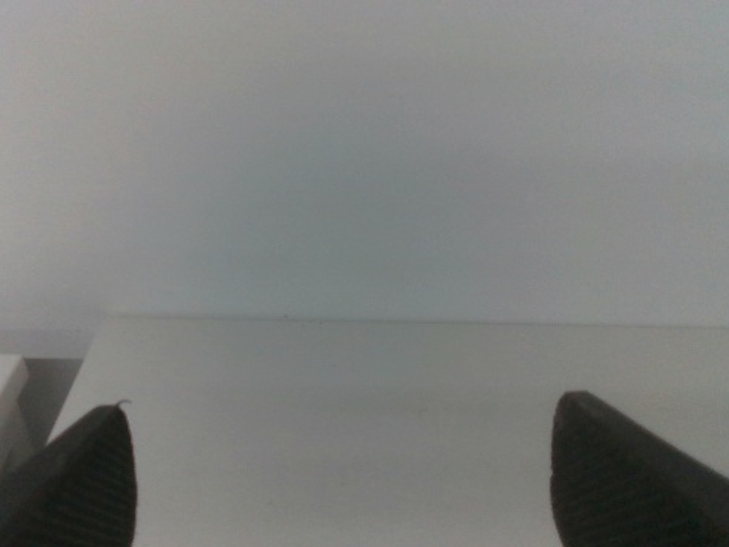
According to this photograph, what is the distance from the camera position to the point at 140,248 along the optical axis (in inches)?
23.73

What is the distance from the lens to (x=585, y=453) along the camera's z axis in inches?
4.22

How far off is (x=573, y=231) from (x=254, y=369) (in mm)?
302

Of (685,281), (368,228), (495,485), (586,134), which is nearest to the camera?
(495,485)

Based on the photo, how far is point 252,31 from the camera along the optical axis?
1.657 feet

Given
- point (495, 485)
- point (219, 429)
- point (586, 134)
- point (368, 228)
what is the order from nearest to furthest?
point (495, 485), point (219, 429), point (586, 134), point (368, 228)

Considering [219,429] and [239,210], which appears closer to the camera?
[219,429]

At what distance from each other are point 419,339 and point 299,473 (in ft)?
0.631

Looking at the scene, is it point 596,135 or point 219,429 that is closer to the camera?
point 219,429

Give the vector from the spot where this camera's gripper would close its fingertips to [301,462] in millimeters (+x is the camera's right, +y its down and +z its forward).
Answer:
(-43, 109, 380)

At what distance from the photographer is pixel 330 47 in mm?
514

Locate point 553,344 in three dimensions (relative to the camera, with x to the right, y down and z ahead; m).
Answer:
(0.172, 0.064, 0.637)

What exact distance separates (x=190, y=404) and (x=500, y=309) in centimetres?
29.8

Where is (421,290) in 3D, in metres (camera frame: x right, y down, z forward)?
(0.053, 0.016, 0.639)

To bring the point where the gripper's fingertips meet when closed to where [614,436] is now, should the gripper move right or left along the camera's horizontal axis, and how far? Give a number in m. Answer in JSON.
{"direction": "right", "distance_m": 0.038}

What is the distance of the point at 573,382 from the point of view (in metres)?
0.594

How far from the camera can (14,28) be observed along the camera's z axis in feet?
1.626

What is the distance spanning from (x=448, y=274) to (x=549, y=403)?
0.142m

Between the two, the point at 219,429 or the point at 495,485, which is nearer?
the point at 495,485

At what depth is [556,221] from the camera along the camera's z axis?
60.5 cm

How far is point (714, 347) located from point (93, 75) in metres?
0.582

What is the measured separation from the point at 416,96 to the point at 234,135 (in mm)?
148

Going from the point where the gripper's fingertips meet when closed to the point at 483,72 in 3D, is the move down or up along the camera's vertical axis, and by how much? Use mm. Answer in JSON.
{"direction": "up", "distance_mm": 182}

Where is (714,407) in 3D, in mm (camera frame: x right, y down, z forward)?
(283, 109, 574)

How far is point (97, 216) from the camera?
22.99 inches

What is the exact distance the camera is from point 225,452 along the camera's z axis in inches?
19.82

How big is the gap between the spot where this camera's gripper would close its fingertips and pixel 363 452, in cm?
40.5
